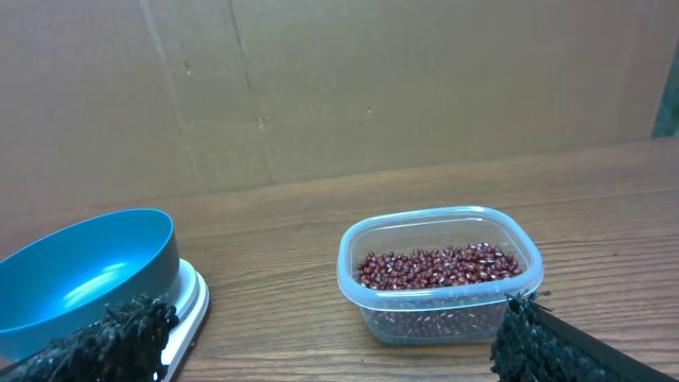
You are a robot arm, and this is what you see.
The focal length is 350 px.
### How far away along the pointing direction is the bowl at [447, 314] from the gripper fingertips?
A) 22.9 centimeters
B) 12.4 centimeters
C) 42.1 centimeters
B

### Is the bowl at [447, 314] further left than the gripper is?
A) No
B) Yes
A

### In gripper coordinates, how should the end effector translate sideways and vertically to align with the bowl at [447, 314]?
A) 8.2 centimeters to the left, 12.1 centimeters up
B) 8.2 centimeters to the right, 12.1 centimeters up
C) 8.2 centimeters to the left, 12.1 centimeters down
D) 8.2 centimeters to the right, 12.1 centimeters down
D

